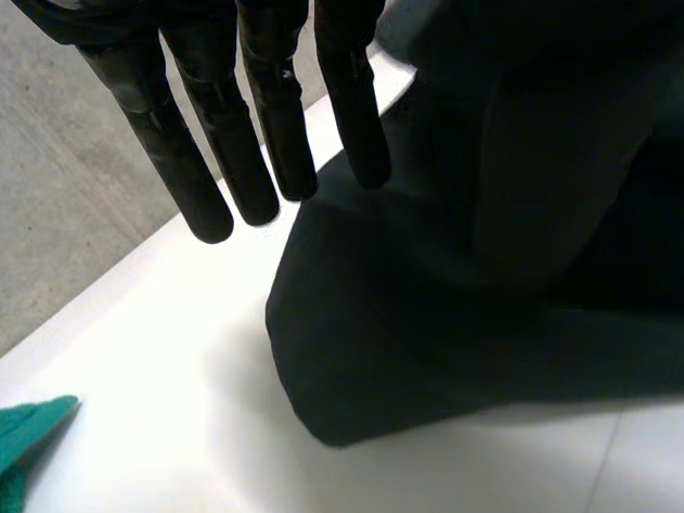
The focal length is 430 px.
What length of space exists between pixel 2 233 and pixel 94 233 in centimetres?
8.7

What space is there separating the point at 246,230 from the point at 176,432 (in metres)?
0.182

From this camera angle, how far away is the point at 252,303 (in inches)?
8.88

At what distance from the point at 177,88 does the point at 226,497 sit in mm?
549

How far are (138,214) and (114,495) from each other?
0.436 m

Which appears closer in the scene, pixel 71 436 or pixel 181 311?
pixel 71 436

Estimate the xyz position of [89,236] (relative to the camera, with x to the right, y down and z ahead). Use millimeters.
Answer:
(-299, -23, 501)

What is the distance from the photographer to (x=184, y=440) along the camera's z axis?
0.536 ft

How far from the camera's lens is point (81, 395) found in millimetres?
247

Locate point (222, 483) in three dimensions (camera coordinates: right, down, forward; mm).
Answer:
(-39, 74, 137)

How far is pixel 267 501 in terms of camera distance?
0.405 feet

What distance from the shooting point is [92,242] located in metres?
0.503

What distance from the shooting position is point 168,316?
0.897ft

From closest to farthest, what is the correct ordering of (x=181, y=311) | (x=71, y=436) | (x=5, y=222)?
(x=71, y=436) < (x=181, y=311) < (x=5, y=222)

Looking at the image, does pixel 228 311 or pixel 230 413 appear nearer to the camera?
pixel 230 413

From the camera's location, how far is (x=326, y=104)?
24.20 inches

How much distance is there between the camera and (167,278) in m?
0.341

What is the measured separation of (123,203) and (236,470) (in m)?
0.471

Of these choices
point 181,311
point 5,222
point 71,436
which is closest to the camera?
point 71,436

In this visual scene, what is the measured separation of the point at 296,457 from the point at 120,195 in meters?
0.485

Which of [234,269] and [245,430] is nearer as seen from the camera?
[245,430]

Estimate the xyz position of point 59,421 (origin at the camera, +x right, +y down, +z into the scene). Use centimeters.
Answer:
(-15.1, 8.8, 22.5)

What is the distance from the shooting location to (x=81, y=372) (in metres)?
0.277
